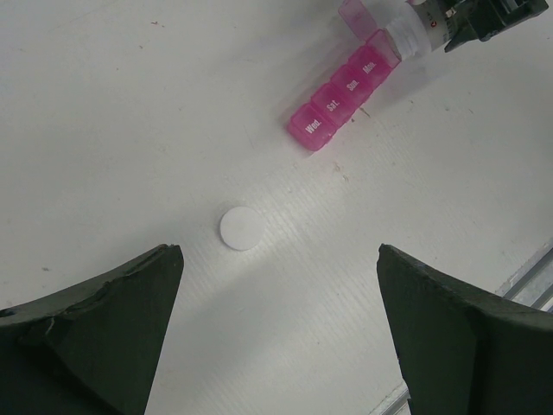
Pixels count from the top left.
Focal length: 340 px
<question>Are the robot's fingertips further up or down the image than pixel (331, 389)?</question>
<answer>In the image, the robot's fingertips appear further up.</answer>
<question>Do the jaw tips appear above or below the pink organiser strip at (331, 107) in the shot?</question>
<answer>The jaw tips appear below the pink organiser strip at (331, 107) in the shot.</answer>
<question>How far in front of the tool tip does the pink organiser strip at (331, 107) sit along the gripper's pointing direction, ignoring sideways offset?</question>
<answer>Close to 19.2 centimeters.</answer>
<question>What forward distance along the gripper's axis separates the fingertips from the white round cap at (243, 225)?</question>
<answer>Roughly 10.3 centimeters.</answer>
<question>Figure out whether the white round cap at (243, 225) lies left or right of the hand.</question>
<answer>My answer: left.</answer>
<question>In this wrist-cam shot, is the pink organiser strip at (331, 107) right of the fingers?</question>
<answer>Yes</answer>
